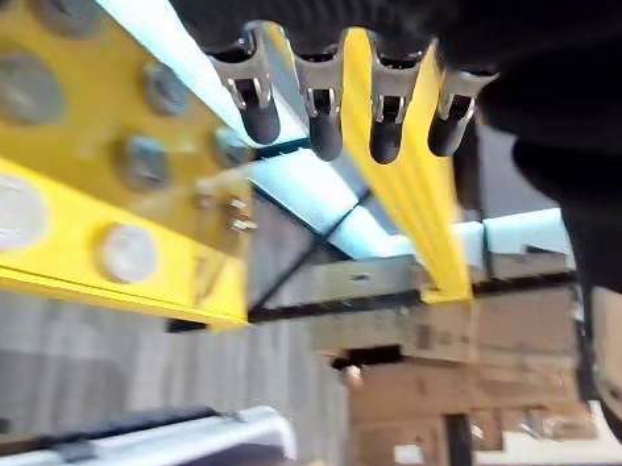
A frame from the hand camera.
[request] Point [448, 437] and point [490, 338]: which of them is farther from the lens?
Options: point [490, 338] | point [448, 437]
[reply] point [448, 437]
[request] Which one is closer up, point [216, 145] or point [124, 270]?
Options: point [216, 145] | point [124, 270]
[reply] point [124, 270]
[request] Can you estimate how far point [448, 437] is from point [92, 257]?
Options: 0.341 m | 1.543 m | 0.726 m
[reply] 1.543 m
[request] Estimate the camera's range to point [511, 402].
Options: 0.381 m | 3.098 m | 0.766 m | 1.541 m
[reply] 1.541 m
